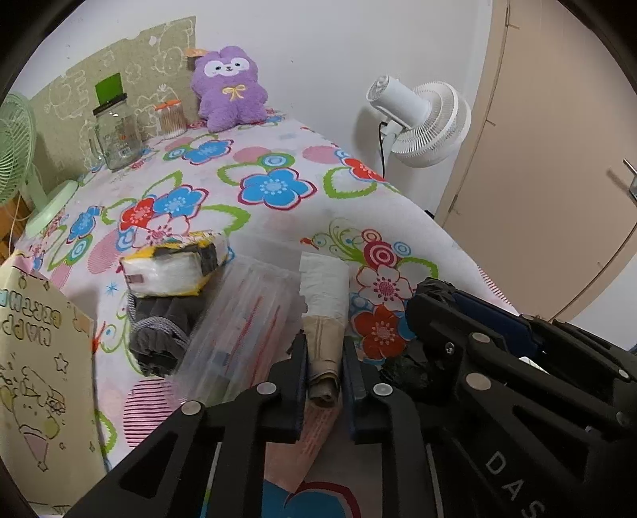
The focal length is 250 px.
Is the breadth of the beige folded cloth smaller than 42 mm? Return a boolean.
true
Which one is more distant from the lens: the yellow-and-white tissue pack or the flowered tablecloth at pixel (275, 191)?
the flowered tablecloth
Which would the camera see as farther away: the beige folded cloth or the white plastic roll?
the white plastic roll
